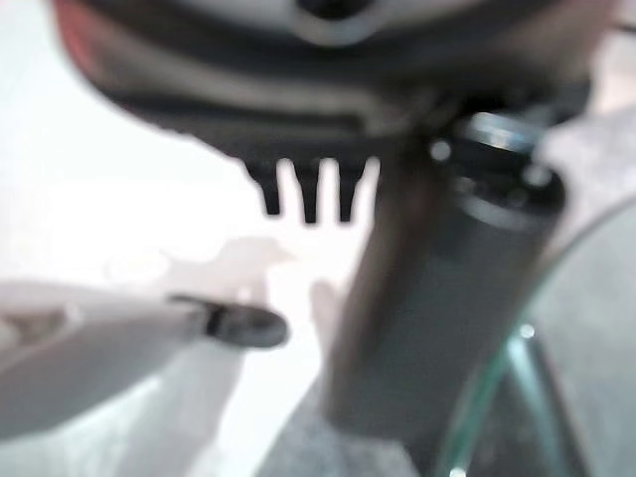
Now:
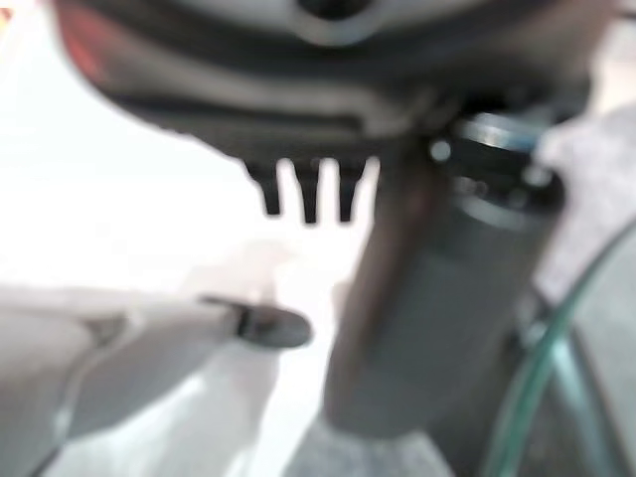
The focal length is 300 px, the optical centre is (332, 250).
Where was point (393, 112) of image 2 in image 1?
on the gripper
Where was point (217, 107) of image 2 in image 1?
on the gripper
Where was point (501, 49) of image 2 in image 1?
on the gripper
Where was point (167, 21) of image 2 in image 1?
on the gripper
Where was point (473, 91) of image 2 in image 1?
on the gripper
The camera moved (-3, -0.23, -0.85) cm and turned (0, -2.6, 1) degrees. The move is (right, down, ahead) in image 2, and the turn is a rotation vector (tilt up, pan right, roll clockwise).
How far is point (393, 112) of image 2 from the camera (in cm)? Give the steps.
Same point in image 1: it moves with the camera, so can't triangulate
Depth ~ 5.0 cm
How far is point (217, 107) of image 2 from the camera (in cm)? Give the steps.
Same point in image 1: it moves with the camera, so can't triangulate
Depth ~ 4.8 cm
